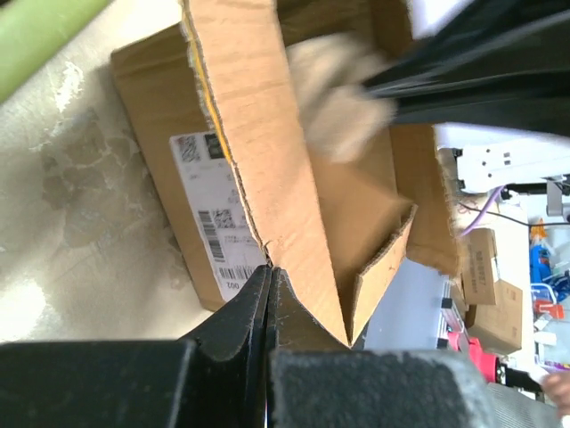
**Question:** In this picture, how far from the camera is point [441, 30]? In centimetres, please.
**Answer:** From the lens, point [441, 30] is about 16.2 centimetres away.

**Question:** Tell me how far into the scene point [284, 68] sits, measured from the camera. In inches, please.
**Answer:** Point [284, 68] has a depth from the camera of 5.8 inches.

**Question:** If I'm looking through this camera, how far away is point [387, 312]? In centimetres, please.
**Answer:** Point [387, 312] has a depth from the camera of 61.2 centimetres.

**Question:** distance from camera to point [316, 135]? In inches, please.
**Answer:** Point [316, 135] lies at roughly 7.2 inches from the camera.

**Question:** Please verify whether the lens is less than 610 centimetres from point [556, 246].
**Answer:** yes

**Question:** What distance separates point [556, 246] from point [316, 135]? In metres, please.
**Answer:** Between point [556, 246] and point [316, 135], the distance is 3.175 metres.

